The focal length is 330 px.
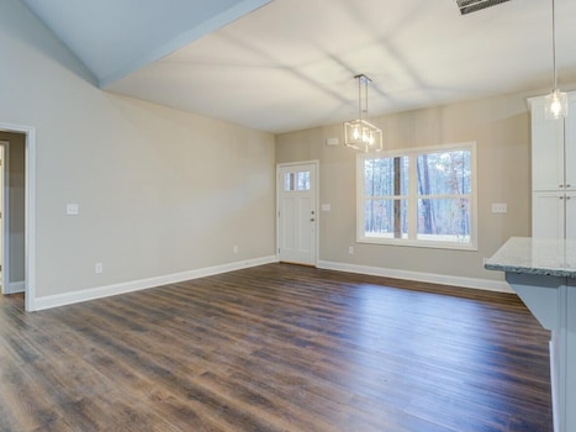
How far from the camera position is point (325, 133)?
6327mm

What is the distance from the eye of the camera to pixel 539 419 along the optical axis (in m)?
1.86

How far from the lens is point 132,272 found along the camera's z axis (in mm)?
4515

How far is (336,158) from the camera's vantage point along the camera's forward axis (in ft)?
20.4

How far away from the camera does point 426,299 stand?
4167 millimetres

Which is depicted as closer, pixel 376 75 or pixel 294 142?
pixel 376 75

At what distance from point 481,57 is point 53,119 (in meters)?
4.74

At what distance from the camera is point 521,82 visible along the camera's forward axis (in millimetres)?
4217

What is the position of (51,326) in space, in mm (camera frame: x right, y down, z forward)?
(-2347, 1094, 3138)

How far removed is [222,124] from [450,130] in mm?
3676

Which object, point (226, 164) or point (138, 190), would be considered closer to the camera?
point (138, 190)

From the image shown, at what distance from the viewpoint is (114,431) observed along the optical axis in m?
1.67

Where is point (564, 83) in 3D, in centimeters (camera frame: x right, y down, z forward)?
(334, -160, 427)

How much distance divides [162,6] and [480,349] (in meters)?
3.99

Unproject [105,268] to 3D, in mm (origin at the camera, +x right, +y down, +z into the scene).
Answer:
(-2408, 692, 4231)

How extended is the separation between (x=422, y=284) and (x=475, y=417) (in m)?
3.26

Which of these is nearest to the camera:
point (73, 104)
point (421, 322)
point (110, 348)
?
point (110, 348)

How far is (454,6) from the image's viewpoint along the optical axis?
2673mm

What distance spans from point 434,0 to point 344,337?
2.77 m

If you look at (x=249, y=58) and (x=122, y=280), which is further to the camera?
(x=122, y=280)

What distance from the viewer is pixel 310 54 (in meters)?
3.42

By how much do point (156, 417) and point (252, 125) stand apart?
524cm

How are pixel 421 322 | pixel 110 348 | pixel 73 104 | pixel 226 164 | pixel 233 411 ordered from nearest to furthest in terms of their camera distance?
pixel 233 411 → pixel 110 348 → pixel 421 322 → pixel 73 104 → pixel 226 164
